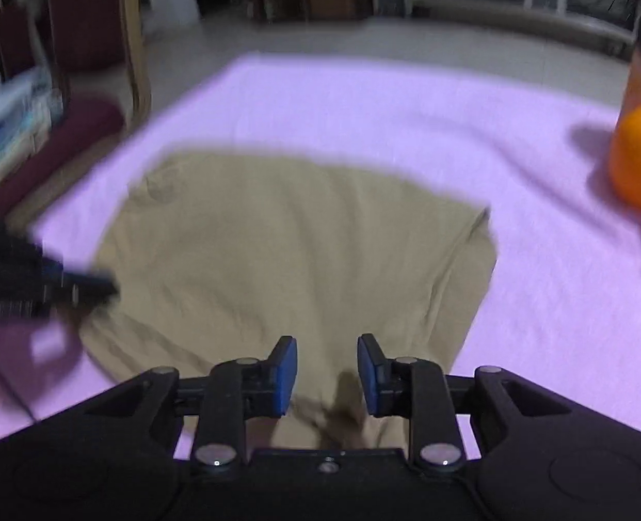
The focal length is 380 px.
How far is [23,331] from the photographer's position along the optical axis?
0.259m

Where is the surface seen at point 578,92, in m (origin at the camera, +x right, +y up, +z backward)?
(1.015, 0.661, -1.158)

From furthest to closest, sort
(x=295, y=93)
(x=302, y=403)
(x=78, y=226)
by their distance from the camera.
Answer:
(x=295, y=93)
(x=78, y=226)
(x=302, y=403)

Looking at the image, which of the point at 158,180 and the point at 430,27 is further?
the point at 430,27

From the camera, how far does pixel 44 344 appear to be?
24.7 centimetres

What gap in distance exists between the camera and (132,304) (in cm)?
24.9

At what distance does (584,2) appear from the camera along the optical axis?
1324 mm

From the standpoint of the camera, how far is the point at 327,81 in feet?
1.595

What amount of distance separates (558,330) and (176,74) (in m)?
2.175

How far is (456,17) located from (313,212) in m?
2.170

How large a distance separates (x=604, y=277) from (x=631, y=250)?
4.2cm

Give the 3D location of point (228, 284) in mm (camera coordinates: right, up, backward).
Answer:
(-58, -15, -239)

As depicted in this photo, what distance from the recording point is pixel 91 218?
35.7 centimetres

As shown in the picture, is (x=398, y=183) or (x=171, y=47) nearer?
(x=398, y=183)

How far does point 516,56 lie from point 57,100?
174.6 centimetres

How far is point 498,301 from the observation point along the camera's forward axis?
0.228 m

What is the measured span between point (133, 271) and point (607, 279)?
0.348m

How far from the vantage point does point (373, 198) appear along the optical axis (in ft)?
0.875

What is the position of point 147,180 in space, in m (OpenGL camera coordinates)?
(-0.158, 0.072, -0.320)

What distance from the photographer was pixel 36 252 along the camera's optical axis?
22.6 cm

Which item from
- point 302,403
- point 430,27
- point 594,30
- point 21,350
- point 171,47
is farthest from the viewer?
point 171,47

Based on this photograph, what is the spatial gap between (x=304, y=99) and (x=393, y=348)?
36.7 centimetres

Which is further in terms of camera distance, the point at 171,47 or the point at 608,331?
the point at 171,47
